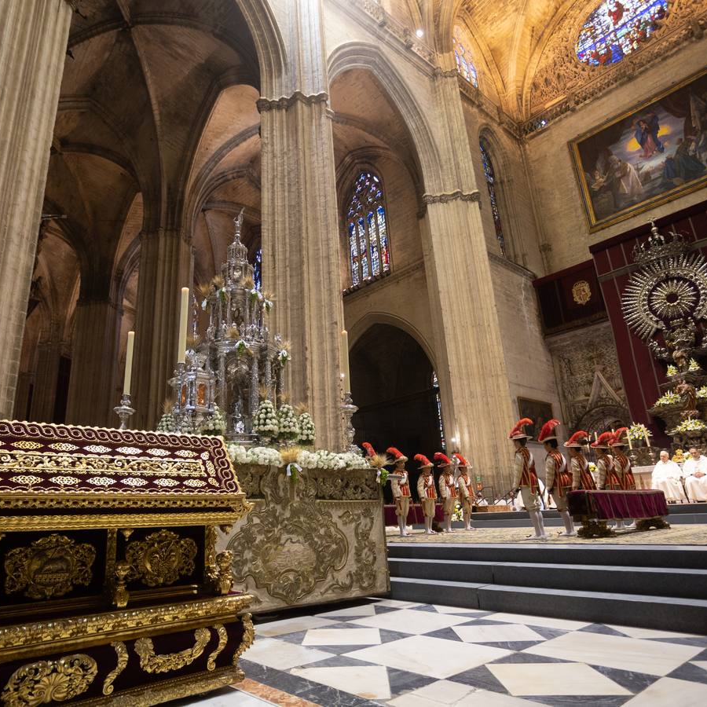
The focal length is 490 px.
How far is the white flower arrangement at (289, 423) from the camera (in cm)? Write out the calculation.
Edges: (286, 402), (287, 442)
Real size ≈ 38.9 cm
Apparent size = √((287 - 286)² + (442 - 402)²) = 40 px
Depth = focal length × real size / apparent size = 490 × 38.9 / 40 = 476.5 cm
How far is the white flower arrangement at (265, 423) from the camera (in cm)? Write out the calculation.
Edges: (266, 399), (265, 441)
Real size ≈ 40.0 cm
Apparent size = √((266 - 265)² + (441 - 399)²) = 42 px
Depth = focal length × real size / apparent size = 490 × 40.0 / 42 = 466.7 cm
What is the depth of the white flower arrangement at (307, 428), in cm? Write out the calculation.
Edges: (306, 411), (306, 446)
Real size ≈ 34.9 cm
Apparent size = 446 - 411 = 35 px
Depth = focal length × real size / apparent size = 490 × 34.9 / 35 = 488.6 cm
